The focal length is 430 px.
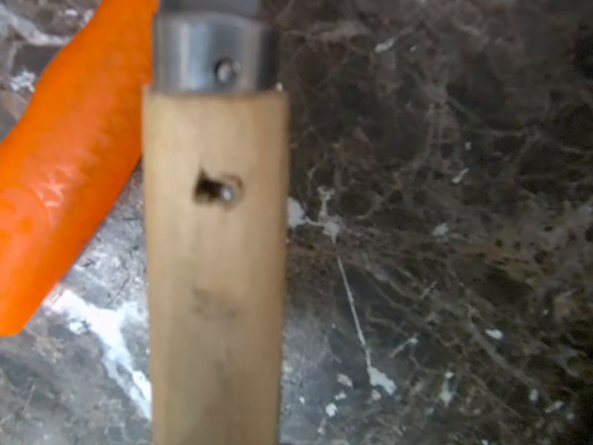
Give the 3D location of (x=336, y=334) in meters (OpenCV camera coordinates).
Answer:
(0.010, 0.030, 0.128)

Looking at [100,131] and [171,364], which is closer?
[171,364]

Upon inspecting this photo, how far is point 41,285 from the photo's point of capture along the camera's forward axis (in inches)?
3.87

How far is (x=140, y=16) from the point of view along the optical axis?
8.6cm

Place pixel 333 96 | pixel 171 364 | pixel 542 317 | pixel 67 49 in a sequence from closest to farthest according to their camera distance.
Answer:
pixel 171 364 → pixel 67 49 → pixel 333 96 → pixel 542 317

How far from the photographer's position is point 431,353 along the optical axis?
134 mm

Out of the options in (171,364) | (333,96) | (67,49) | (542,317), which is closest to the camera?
(171,364)

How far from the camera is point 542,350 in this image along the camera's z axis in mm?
138

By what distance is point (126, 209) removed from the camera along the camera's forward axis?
11.1cm

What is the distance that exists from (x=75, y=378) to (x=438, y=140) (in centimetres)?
12.1

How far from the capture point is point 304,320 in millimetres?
126

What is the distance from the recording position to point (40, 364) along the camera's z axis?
11.9 cm

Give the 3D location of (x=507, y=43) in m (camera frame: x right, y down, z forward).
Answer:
(0.048, -0.039, 0.113)

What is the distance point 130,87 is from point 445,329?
10.5cm

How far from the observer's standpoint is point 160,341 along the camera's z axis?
2.44 inches

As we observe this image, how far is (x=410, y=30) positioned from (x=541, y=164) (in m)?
0.05

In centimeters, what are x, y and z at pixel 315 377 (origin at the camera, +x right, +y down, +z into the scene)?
(0.5, 4.3, 13.1)

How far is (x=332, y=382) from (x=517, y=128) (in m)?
0.08

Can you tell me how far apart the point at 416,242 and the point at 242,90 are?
0.08 metres

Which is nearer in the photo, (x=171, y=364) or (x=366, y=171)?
(x=171, y=364)

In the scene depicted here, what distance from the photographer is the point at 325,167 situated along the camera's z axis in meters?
0.12

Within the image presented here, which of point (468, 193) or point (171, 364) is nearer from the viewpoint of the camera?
point (171, 364)
